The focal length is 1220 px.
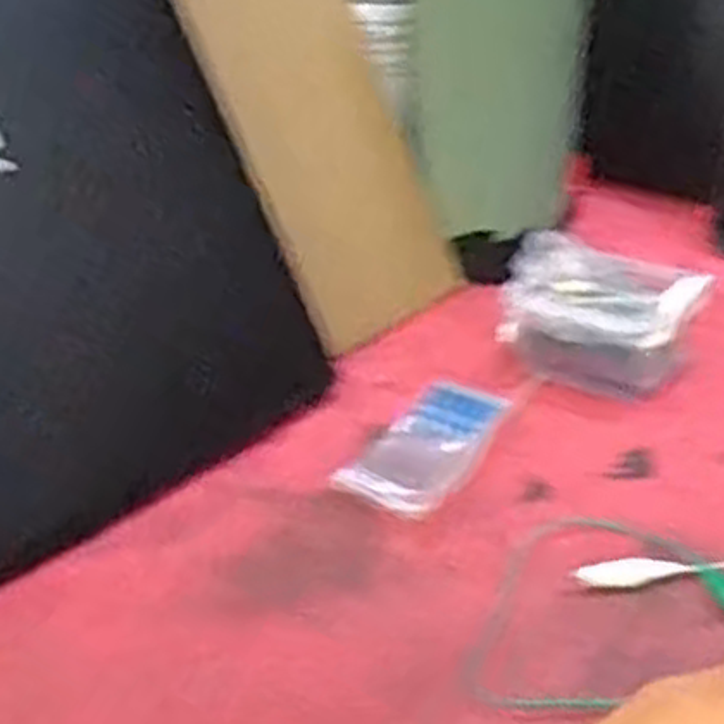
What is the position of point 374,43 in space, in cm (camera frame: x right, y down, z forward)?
(0.7, -16.6, 65.3)

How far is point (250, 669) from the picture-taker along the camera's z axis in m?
0.427

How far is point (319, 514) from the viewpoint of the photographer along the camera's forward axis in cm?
50.4

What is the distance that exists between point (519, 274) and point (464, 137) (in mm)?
106

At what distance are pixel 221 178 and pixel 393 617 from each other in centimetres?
22.2

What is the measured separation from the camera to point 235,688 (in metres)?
0.420

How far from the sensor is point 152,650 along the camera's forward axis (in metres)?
0.426

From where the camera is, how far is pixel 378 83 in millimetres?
654

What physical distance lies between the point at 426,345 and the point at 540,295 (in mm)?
62

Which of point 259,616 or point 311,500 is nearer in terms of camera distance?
point 259,616

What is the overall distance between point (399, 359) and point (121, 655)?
0.230m

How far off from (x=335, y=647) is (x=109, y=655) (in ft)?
0.259

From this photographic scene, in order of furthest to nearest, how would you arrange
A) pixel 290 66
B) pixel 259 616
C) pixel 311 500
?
1. pixel 290 66
2. pixel 311 500
3. pixel 259 616

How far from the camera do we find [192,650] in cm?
43.0

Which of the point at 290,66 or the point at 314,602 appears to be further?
the point at 290,66

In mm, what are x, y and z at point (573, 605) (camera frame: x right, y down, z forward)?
(78, 90, 442)

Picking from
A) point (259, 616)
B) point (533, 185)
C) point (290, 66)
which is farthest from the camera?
point (533, 185)

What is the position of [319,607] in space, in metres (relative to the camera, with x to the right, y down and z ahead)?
(-0.016, 0.092, 0.454)

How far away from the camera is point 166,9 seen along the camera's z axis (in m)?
0.545

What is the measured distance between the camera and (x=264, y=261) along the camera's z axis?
1.894ft

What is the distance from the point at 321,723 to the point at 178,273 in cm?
23.0

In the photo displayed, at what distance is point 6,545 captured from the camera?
525 millimetres
